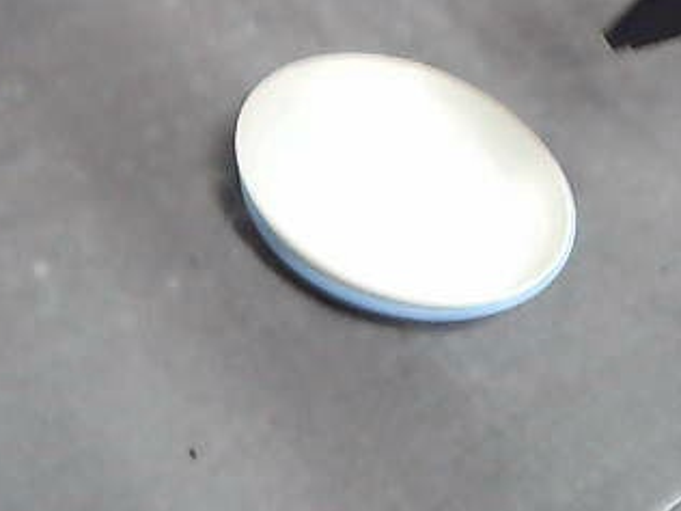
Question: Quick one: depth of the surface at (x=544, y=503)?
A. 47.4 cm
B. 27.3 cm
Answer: A

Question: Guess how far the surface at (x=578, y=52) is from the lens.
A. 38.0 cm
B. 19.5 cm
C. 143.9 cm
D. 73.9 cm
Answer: D

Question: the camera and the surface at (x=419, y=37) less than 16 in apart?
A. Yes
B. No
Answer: B

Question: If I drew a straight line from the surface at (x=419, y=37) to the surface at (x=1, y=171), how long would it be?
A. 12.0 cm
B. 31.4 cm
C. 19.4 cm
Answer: B

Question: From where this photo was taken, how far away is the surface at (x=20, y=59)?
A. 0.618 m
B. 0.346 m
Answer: A

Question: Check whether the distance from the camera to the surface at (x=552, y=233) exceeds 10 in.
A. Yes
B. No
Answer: A

